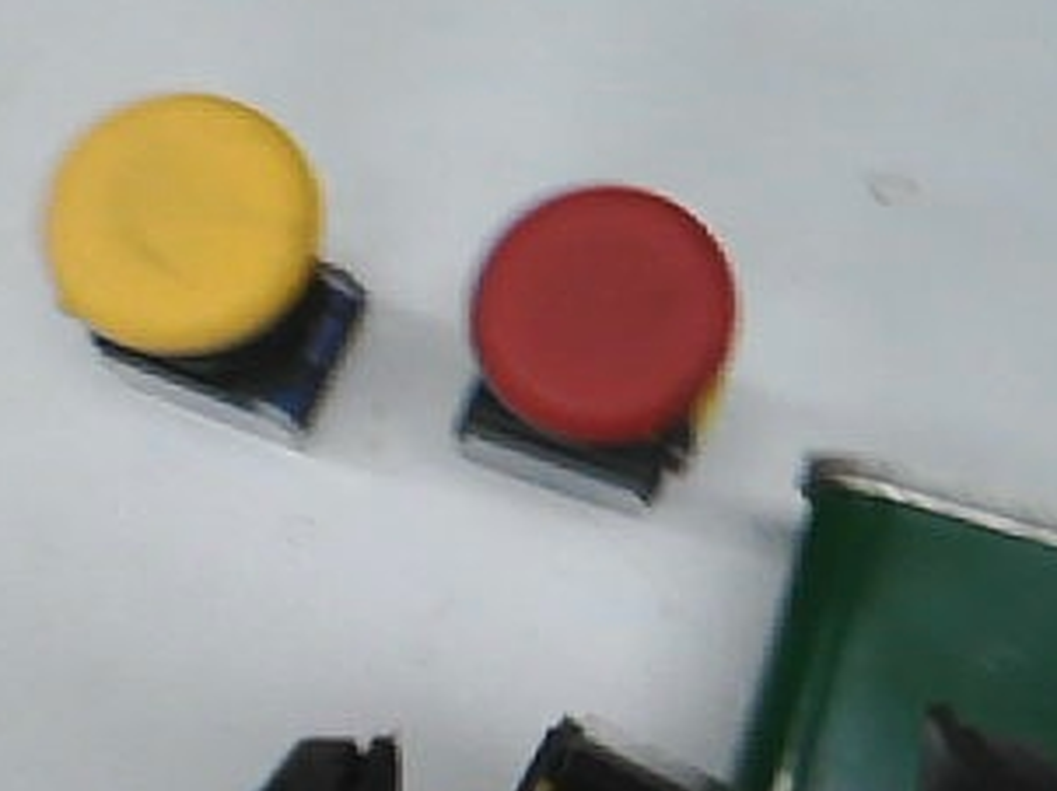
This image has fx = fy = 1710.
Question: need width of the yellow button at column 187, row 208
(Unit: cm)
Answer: 3.7

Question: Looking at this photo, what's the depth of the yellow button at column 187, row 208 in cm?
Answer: 23.7

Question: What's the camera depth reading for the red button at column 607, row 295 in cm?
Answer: 23.9

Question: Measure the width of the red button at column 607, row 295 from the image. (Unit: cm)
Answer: 3.6

